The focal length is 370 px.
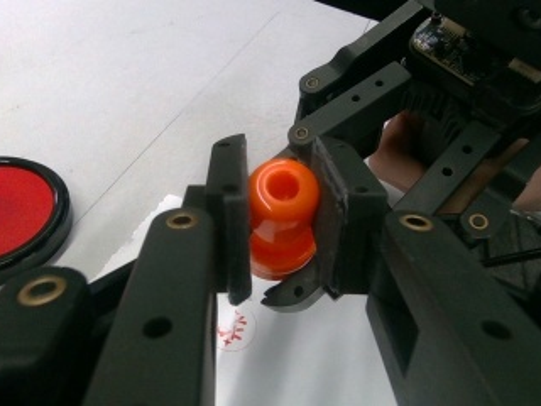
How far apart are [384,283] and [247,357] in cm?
9.6

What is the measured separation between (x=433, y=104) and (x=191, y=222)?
0.10 meters

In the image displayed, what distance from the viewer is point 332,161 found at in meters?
0.10

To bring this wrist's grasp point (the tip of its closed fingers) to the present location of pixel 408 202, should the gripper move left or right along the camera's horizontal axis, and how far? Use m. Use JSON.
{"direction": "right", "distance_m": 0.043}

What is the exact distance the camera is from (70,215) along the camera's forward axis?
0.17m

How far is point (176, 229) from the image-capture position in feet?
0.25

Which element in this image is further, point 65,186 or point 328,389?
point 65,186

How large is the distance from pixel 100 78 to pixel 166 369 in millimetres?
261

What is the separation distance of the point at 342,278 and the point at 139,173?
154 mm

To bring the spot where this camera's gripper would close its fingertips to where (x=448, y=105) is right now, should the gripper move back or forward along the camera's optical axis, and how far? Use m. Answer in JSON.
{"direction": "forward", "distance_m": 0.024}

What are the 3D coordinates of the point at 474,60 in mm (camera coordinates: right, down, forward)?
(66, -47, 122)

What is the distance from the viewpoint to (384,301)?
8.5 centimetres

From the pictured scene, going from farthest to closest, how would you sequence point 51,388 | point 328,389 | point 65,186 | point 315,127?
1. point 65,186
2. point 328,389
3. point 315,127
4. point 51,388

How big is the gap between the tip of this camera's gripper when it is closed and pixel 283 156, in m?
0.03

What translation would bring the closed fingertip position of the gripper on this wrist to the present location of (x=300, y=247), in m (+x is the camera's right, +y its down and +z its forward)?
(0.009, 0.018, 0.003)

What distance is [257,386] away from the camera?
5.97 inches

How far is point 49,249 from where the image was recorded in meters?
0.16

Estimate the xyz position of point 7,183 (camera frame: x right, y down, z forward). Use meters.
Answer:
(-0.128, -0.010, 0.172)

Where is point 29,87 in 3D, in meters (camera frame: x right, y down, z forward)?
(-0.161, -0.077, 0.236)

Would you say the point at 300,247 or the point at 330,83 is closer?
the point at 300,247

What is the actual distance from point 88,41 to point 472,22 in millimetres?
276

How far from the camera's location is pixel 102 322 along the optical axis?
0.223ft

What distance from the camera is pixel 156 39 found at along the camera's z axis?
30.6 cm

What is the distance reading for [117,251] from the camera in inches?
6.91

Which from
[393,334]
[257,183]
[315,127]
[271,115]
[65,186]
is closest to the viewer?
[393,334]

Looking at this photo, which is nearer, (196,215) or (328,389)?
(196,215)

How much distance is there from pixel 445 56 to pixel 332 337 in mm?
125
